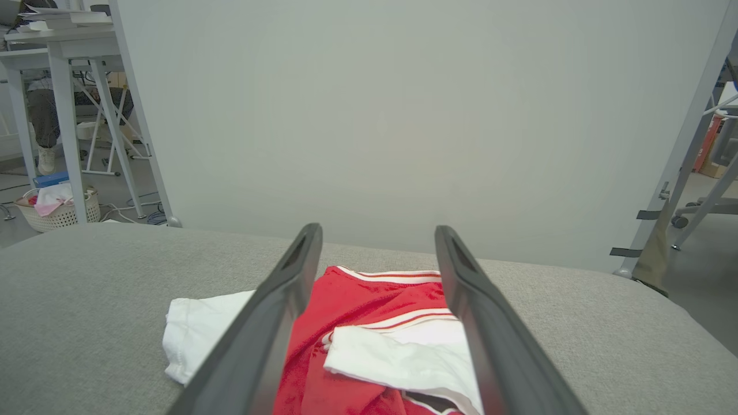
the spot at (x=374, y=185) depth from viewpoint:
66.1 centimetres.
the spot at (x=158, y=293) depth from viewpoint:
33.5 centimetres.
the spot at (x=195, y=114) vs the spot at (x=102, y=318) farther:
The spot at (x=195, y=114).
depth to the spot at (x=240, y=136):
67.4 centimetres.
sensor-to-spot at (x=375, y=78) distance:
56.8 centimetres.
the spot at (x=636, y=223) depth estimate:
58.9 centimetres.
